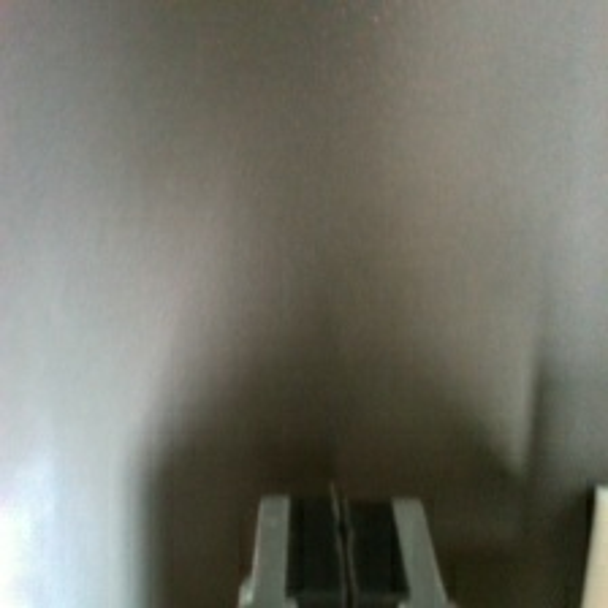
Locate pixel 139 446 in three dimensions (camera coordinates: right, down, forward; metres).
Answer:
(-0.034, 0.017, 0.087)

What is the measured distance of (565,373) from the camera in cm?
10.5

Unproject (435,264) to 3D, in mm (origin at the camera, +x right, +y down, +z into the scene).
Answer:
(29, -5, 99)

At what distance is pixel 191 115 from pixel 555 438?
91 mm

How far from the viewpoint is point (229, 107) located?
9.2 cm

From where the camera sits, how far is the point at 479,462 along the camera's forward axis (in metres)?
0.084

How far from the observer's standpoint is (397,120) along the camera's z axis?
94mm

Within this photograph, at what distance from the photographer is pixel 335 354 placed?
0.329ft

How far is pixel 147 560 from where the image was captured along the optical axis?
0.300ft

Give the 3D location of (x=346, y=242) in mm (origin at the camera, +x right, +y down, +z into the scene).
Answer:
(9, -7, 98)

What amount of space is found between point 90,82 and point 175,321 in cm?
3.3

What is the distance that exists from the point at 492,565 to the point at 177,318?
0.073m

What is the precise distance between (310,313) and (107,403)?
1.77 inches

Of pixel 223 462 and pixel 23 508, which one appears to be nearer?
pixel 223 462

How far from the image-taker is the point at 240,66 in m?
0.091

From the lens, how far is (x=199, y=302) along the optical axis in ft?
0.322

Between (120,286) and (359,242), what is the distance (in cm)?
5.3

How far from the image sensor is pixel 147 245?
9.5 cm

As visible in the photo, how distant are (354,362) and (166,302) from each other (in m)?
0.043
